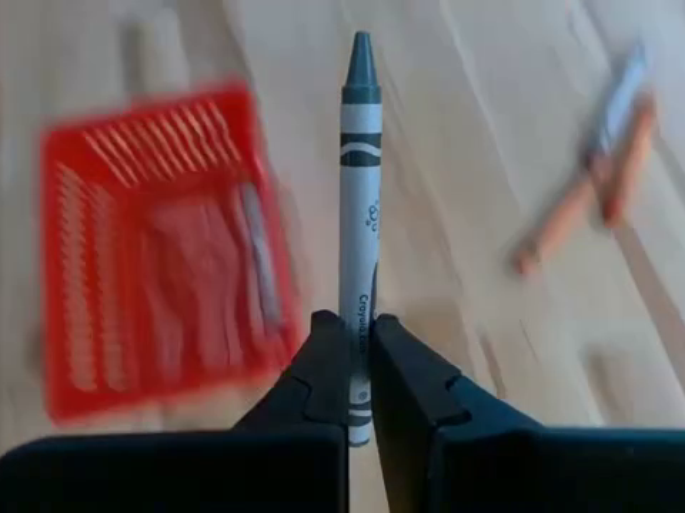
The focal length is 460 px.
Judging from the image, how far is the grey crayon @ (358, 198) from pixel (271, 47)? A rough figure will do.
260 millimeters
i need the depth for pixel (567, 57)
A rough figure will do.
299 millimeters
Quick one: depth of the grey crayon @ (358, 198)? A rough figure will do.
93 millimeters
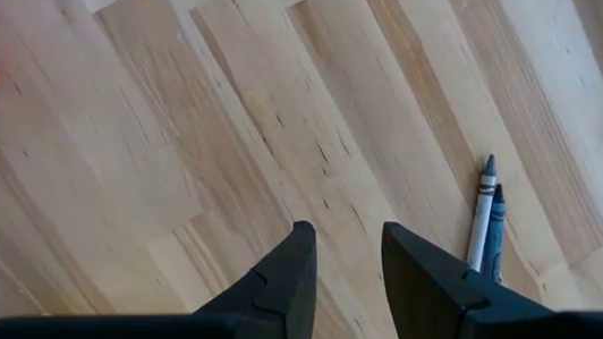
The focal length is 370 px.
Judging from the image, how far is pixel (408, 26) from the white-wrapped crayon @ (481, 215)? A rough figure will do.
122 millimeters
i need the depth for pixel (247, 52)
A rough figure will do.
205 millimeters
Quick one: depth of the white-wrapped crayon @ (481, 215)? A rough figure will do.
220 millimeters
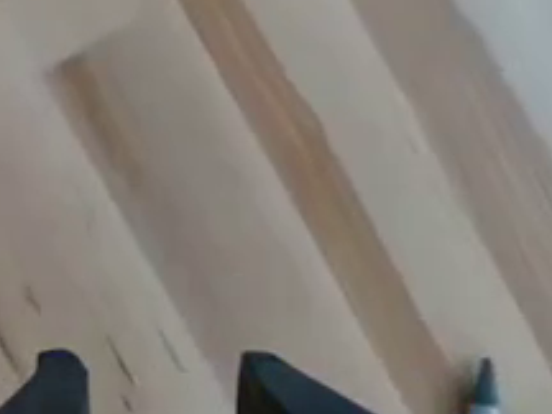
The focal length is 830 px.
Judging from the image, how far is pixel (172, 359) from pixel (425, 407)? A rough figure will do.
76 millimeters
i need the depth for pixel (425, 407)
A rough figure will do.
249 millimeters
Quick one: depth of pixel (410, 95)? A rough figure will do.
253 millimeters
